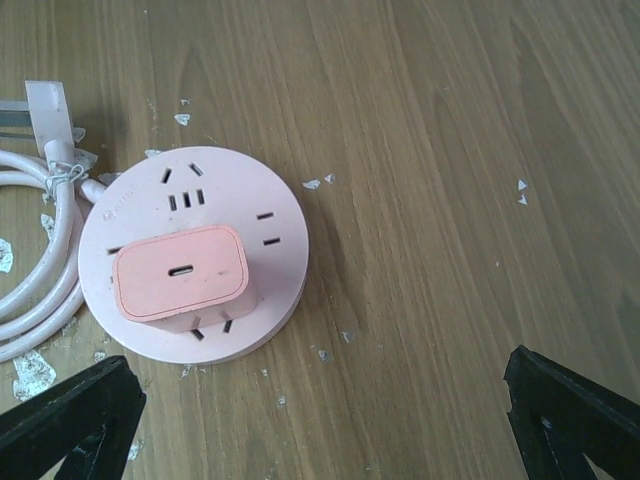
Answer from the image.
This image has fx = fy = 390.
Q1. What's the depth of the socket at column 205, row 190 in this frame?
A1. 18.1cm

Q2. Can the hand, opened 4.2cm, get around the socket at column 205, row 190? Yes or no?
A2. no

